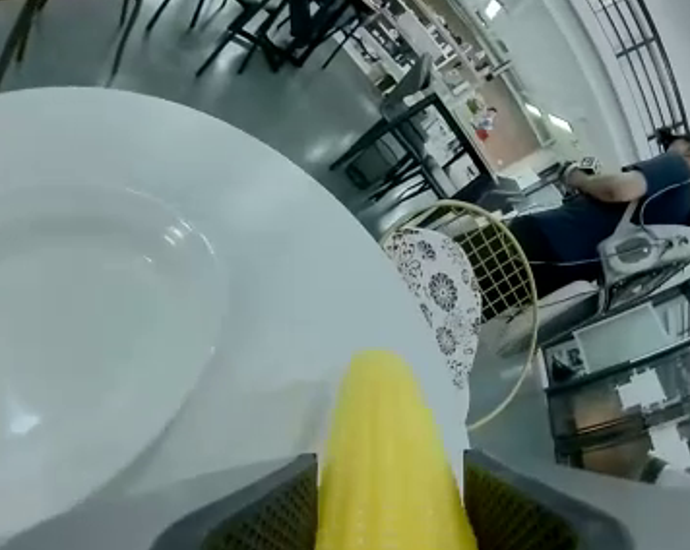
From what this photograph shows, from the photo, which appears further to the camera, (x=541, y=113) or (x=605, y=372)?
(x=541, y=113)

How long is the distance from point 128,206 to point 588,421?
176.86 inches

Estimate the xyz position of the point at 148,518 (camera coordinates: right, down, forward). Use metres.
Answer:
(-0.085, 0.095, 0.086)

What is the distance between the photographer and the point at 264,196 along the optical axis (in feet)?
0.761

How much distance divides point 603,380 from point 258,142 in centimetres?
467.5

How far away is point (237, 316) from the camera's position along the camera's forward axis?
0.169 m

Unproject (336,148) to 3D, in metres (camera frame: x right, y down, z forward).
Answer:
(-0.071, -0.864, 1.949)

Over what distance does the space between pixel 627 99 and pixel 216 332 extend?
4925mm

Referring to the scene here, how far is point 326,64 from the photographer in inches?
98.52

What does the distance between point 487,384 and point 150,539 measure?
8.789 feet

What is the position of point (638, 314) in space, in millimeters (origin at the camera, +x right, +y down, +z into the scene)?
(4312, 461, 3046)

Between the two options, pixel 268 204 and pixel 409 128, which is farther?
pixel 409 128

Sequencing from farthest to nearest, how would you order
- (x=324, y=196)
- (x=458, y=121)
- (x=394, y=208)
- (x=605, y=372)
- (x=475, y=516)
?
1. (x=605, y=372)
2. (x=394, y=208)
3. (x=458, y=121)
4. (x=324, y=196)
5. (x=475, y=516)

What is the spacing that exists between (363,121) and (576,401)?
4331mm

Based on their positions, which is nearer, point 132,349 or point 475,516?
point 475,516

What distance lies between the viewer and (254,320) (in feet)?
0.580

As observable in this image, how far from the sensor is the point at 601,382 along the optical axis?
9.474ft

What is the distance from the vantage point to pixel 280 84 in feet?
5.983

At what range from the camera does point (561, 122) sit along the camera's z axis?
3.828 meters

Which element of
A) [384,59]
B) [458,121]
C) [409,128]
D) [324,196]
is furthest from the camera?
[384,59]

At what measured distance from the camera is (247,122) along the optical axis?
141.1 cm

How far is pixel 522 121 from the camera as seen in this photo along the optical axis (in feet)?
13.098

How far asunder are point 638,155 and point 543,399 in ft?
12.584
